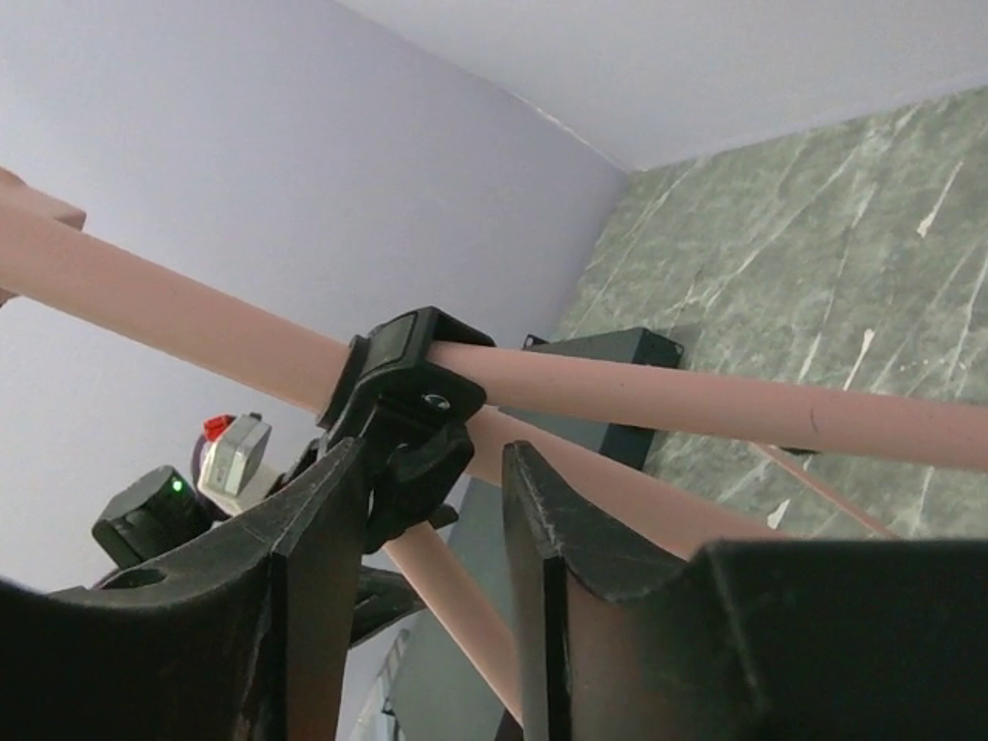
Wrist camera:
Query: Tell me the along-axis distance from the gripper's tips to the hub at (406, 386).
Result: roughly 0.4 inches
